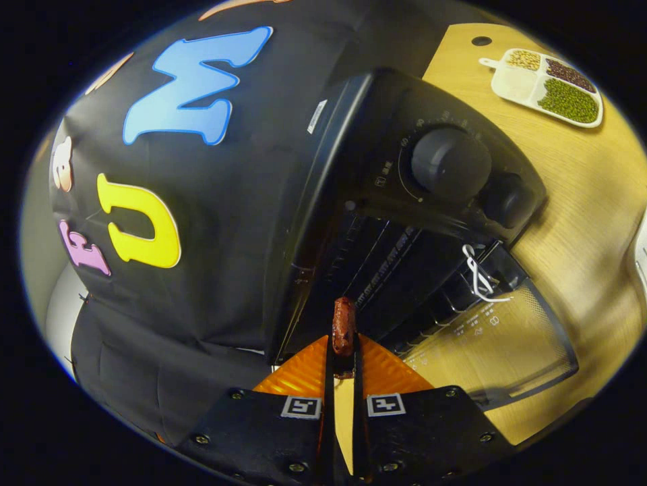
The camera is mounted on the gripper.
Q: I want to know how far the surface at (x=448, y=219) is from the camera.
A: 0.107 m
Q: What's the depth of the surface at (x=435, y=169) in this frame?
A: 0.071 m
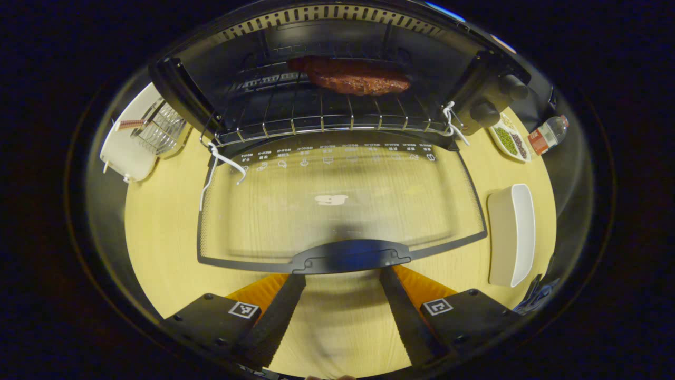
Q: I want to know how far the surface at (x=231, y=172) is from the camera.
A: 0.171 m
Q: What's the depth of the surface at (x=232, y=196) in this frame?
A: 0.163 m
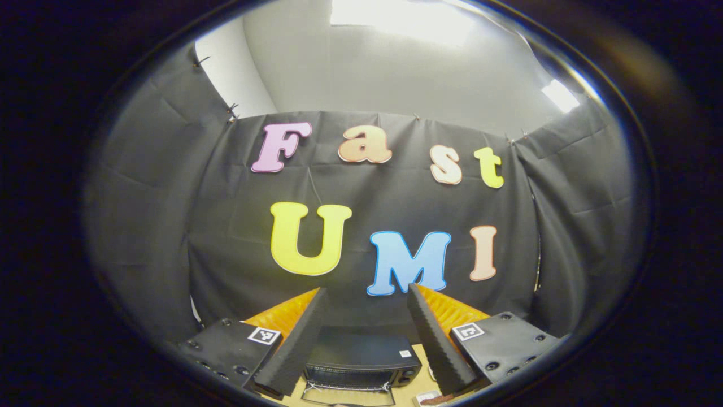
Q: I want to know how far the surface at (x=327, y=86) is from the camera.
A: 1.744 m
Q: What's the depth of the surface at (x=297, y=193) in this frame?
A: 0.751 m
